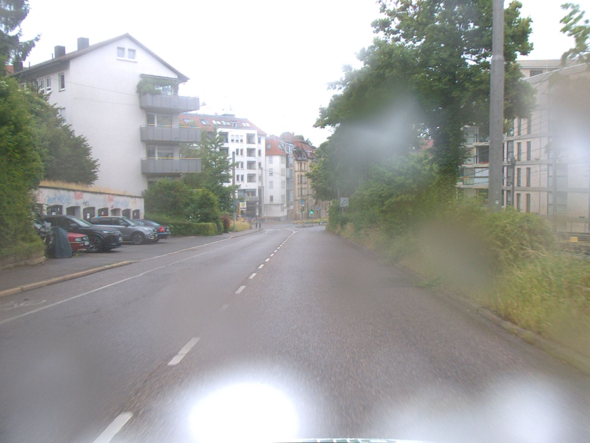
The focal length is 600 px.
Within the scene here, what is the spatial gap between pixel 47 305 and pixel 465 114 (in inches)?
453

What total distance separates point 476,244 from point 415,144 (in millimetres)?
17014

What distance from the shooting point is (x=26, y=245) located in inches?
702

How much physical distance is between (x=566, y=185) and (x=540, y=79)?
51249 millimetres

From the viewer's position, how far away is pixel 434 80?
56.1ft

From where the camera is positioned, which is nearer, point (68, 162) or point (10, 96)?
point (10, 96)

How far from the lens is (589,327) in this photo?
6339mm

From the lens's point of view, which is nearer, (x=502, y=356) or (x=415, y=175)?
(x=502, y=356)

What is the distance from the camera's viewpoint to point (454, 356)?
21.7 ft

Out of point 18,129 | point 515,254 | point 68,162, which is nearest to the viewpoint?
point 515,254

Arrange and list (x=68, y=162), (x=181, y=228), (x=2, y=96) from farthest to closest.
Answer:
(x=181, y=228), (x=68, y=162), (x=2, y=96)

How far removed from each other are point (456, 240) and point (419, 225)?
9636 mm

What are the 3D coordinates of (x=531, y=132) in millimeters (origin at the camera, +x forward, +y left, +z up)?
(66243, -26747, 9559)

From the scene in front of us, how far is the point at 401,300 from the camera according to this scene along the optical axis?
1106 centimetres

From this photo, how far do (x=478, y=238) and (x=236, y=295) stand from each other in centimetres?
494

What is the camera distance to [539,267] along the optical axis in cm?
881

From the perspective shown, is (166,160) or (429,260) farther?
(166,160)

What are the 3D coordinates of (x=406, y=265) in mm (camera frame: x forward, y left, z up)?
(17417, -3281, -1224)

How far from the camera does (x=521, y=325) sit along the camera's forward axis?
25.9 ft

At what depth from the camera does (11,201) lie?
16986 mm

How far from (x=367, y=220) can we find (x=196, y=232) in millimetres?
23583

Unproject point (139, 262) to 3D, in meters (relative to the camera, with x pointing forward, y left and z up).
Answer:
(22.12, 5.70, -1.43)

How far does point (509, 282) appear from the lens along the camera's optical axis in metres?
9.24
